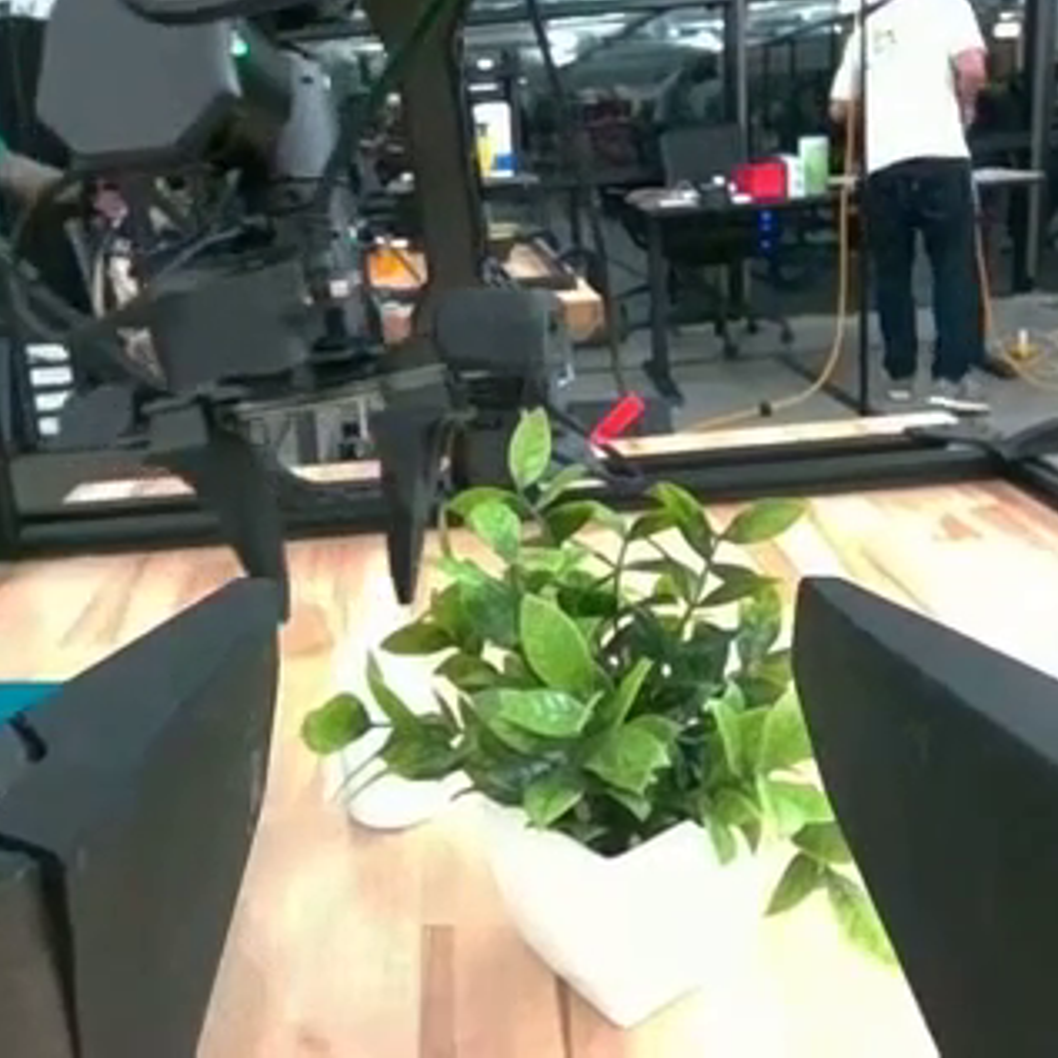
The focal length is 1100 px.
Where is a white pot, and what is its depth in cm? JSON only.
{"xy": [639, 922], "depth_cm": 32.6}
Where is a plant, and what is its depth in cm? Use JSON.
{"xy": [615, 722], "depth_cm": 30.1}
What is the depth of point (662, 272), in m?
4.339
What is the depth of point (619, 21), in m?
4.064
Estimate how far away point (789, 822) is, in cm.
31.0
